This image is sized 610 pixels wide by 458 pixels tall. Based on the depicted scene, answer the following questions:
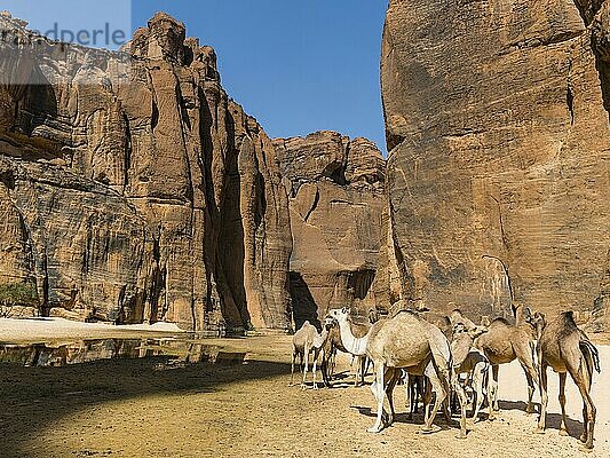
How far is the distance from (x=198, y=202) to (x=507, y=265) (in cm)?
3969

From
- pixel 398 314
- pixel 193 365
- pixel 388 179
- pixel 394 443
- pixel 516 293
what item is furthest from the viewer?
pixel 388 179

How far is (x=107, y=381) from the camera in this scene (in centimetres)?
1509

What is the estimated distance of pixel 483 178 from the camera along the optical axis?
3073 cm

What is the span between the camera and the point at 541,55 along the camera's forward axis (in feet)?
96.8

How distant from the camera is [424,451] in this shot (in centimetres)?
777

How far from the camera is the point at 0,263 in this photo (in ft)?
153

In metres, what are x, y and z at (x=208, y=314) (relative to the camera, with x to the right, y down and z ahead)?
(-9.61, 8.53, 58.95)

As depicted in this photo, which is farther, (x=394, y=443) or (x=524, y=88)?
(x=524, y=88)

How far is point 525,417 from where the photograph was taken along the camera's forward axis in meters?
10.2

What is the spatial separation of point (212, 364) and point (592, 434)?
47.9ft

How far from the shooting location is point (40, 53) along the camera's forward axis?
65046 millimetres

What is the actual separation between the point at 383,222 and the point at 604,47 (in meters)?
20.2

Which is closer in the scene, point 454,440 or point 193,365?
point 454,440

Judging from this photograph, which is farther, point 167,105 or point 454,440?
point 167,105

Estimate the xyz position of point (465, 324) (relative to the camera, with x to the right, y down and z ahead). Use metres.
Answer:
(3.58, 2.14, 13.21)

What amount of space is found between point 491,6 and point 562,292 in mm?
16192

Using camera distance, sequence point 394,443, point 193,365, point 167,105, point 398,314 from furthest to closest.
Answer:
point 167,105 → point 193,365 → point 398,314 → point 394,443

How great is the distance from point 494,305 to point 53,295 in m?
36.8

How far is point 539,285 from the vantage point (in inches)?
1071

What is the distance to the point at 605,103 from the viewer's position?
87.1 feet

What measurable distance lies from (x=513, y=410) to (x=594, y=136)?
19.7m

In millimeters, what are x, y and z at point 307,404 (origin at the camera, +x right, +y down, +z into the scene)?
(46, 3566, 11977)
